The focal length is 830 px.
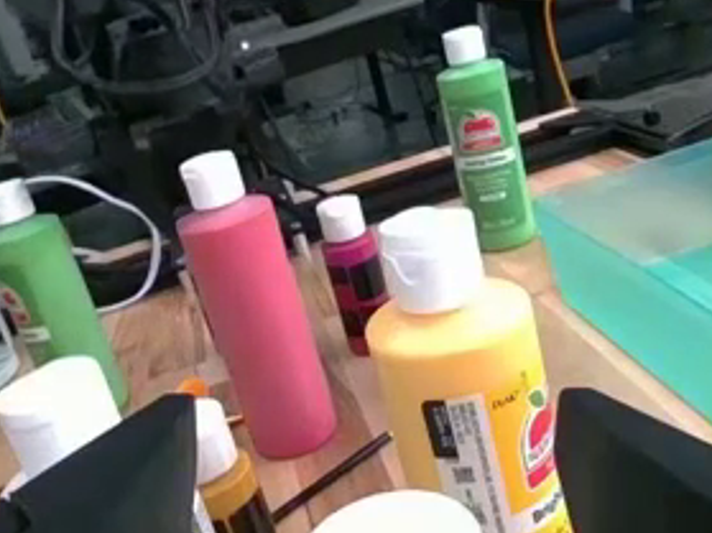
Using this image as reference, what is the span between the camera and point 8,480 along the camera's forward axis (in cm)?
49.5

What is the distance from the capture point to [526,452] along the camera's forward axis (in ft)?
0.78

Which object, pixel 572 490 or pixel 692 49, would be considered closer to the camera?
pixel 572 490

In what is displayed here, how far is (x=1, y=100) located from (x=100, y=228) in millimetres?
3275

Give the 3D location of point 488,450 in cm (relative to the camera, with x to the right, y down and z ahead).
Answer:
(3.7, 5.2, 23.4)

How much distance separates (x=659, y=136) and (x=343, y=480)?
483mm

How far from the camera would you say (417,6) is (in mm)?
1217

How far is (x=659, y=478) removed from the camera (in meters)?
0.08

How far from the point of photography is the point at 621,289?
16.74 inches

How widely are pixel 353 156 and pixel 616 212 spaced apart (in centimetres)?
345.6

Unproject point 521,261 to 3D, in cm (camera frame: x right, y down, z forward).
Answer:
(11.9, -0.4, 60.4)

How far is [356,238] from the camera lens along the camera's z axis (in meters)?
0.50

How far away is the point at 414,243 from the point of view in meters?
0.23

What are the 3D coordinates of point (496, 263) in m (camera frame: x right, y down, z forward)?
(0.102, -0.002, 0.610)

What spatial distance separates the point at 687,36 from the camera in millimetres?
3772

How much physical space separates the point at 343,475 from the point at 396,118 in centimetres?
413.6

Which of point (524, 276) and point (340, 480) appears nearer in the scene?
point (340, 480)

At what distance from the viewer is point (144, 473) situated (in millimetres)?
80

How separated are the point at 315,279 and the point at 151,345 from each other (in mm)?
142

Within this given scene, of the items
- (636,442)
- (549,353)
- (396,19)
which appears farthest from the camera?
(396,19)

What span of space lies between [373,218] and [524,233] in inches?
7.08

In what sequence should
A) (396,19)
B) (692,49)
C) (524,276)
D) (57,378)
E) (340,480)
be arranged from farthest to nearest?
(692,49)
(396,19)
(524,276)
(340,480)
(57,378)

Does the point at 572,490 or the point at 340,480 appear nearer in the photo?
the point at 572,490
